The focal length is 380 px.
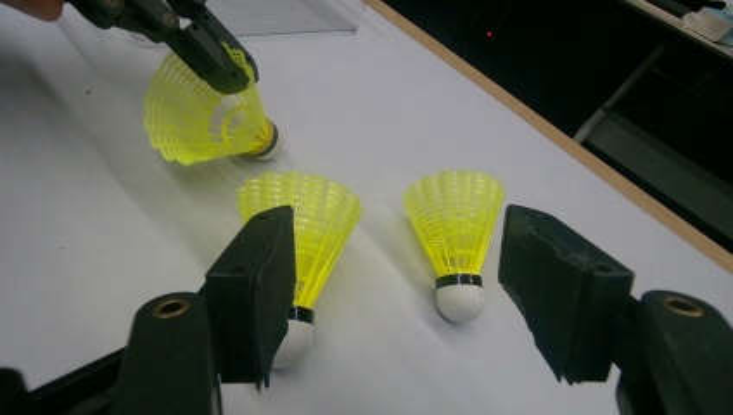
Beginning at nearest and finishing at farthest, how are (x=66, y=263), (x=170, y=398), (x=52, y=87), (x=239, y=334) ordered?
(x=170, y=398) < (x=239, y=334) < (x=66, y=263) < (x=52, y=87)

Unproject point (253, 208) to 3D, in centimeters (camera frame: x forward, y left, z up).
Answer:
(17.6, 5.3, 0.0)

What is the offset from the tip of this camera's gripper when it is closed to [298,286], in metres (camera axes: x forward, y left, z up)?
(0.056, 0.039, -0.029)

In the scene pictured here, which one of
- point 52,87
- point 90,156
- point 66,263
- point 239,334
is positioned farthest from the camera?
point 52,87

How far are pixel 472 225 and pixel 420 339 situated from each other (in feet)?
0.23

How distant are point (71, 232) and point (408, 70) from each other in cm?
35.8

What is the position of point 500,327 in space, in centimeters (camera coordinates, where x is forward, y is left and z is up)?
(22.6, -8.1, -7.3)

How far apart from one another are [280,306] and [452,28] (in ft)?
5.74

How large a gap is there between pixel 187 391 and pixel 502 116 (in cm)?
43.9

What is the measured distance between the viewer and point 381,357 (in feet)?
0.62

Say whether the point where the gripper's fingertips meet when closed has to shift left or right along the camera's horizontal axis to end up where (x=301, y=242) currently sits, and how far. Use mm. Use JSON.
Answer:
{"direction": "left", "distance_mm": 38}

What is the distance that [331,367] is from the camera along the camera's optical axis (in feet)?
0.58

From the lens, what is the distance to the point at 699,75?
1283 mm

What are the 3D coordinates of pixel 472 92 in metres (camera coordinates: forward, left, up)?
(0.447, -0.128, 0.137)

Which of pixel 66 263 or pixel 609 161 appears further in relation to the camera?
pixel 609 161

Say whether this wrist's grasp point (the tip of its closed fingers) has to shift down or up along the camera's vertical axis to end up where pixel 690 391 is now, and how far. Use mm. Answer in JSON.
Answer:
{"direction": "down", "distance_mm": 17}

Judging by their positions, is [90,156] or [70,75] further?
[70,75]

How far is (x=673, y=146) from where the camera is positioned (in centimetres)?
140.0

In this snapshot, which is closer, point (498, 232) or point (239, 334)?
point (239, 334)

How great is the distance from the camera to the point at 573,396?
21.0cm

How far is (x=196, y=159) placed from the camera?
199 mm

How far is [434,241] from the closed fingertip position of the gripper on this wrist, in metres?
0.11

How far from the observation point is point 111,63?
0.894 ft

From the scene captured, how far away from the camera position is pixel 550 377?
213 millimetres

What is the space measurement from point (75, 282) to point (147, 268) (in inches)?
1.12

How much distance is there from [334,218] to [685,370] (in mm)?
142

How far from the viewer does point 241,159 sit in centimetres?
25.0
